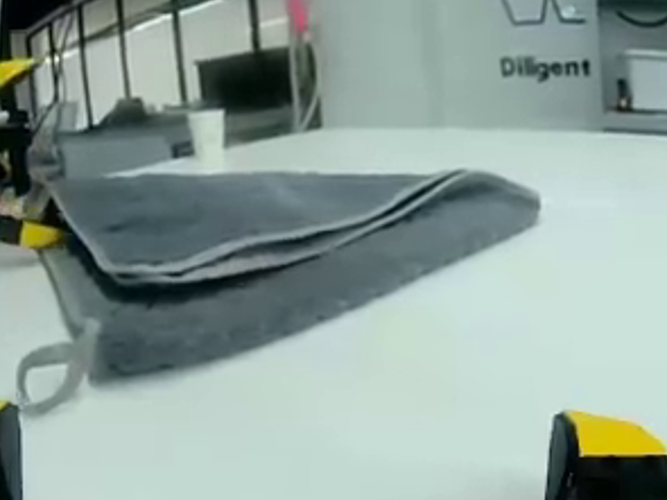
how far the point at (322, 306) from the point at (365, 16)
[feet]
=> 9.1
From the point at (494, 80), how far is the point at (222, 80), in feet?
=> 7.9
How far is the point at (222, 80) from where the picture was taken, in feet?
=> 12.8
Seen from the camera, which is farther off, the point at (322, 306) or the point at (494, 80)?
=> point at (494, 80)
Estimate how far from the lens the point at (96, 107) is. [feet]
=> 16.4
What's the straight distance from the point at (64, 467) over to the point at (622, 7), in feet?
=> 9.1
Let me know the depth of the point at (622, 7). [feet]
=> 6.4
What depth would a depth sensor at the camera report for the point at (365, 16), in feet?
=> 8.6
